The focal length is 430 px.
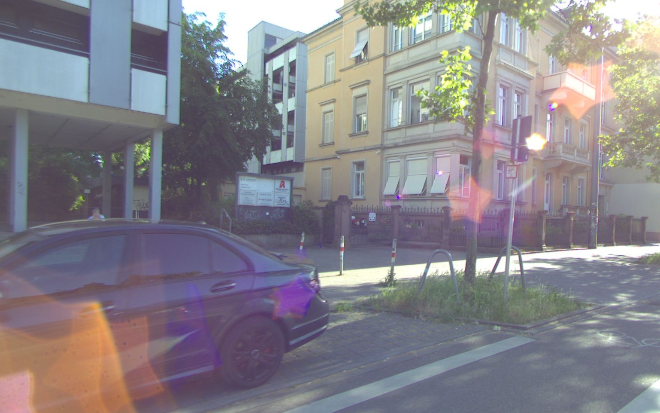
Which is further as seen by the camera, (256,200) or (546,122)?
(546,122)

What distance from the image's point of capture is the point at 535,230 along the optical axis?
2072 centimetres

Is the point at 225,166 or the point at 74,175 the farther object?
the point at 74,175

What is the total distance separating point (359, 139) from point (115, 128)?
13689mm

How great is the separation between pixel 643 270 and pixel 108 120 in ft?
59.9

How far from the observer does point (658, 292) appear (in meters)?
9.11

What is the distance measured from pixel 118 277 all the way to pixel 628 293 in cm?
990

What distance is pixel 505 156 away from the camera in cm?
2279

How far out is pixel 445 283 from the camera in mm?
7373

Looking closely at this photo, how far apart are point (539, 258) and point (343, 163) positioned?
1463 cm

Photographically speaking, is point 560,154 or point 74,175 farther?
point 74,175

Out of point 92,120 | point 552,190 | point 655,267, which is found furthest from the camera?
point 552,190

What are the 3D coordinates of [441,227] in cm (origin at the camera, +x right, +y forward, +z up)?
(552, 2079, -102)

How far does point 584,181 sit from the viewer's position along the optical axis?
31.2 m

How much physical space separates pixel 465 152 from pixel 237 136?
12.3 m

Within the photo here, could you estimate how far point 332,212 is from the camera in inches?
709

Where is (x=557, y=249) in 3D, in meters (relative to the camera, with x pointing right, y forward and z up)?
(10.34, 18.83, -1.87)

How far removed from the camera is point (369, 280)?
938 cm

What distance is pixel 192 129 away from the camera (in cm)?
2040

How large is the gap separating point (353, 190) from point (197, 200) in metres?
9.24

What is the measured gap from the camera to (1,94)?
13404mm

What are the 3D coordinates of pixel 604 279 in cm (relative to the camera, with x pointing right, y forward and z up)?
(704, 1052, -180)

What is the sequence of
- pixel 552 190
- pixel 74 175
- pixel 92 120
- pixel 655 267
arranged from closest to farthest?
1. pixel 655 267
2. pixel 92 120
3. pixel 552 190
4. pixel 74 175
